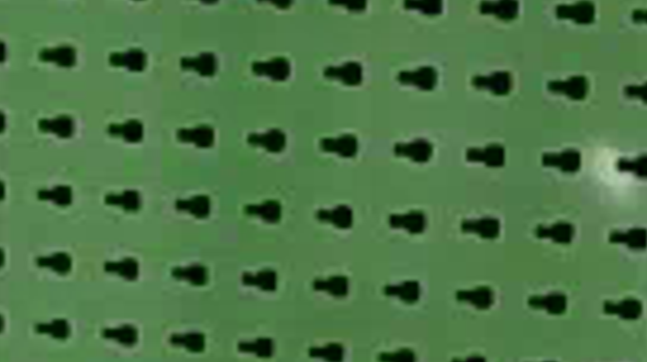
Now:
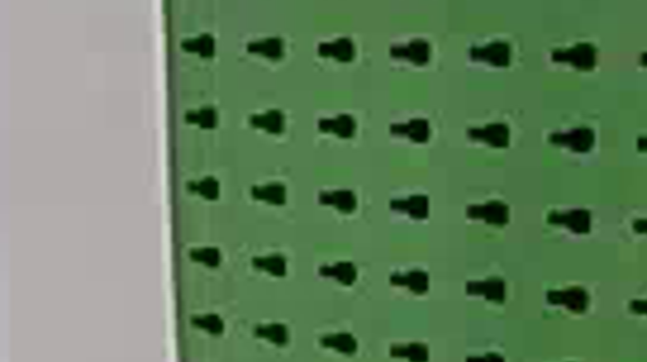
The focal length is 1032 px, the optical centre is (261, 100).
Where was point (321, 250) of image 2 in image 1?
[106, 247]
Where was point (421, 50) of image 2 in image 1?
[208, 62]
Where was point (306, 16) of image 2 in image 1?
[100, 27]
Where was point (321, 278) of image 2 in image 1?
[105, 274]
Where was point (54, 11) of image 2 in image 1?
out of view
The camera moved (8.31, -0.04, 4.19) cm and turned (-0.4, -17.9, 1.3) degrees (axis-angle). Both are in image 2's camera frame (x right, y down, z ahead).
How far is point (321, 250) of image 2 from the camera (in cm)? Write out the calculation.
Same point in image 1: (106, 247)
Lens distortion: small
Without the rotation = (106, 247) rotated by (0.4, 17.9, -1.3) degrees = (434, 240)
Disparity in x = 434 − 321 = 113 px
Pixels from centre = 434 − 261 = 173 px
Depth = (focal length × move right − pixels from centre × move ahead) ÷ disparity = (1032 × 8.31 − 173 × 4.19) ÷ 113 = (8575.92 − 724.87) ÷ 113 = 7851.05 ÷ 113 = 69.5 cm
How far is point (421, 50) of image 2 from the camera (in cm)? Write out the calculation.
Same point in image 1: (208, 62)
Lens distortion: small
Without the rotation = (208, 62) rotated by (0.4, 17.9, -1.3) degrees = (536, 51)
Disparity in x = 536 − 421 = 115 px
Pixels from centre = 536 − 261 = 275 px
Depth = (focal length × move right − pixels from centre × move ahead) ÷ disparity = (1032 × 8.31 − 275 × 4.19) ÷ 115 = (8575.92 − 1152.25) ÷ 115 = 7423.67 ÷ 115 = 64.6 cm
